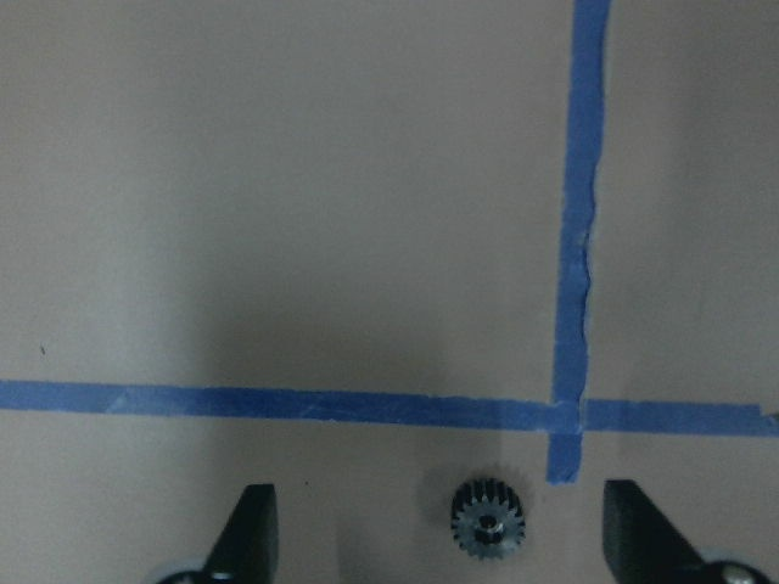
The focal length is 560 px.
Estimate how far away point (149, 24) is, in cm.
16.0
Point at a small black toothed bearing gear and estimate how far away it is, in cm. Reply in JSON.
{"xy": [488, 520], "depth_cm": 16.9}
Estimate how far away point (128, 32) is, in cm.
16.0
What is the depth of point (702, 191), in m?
0.155
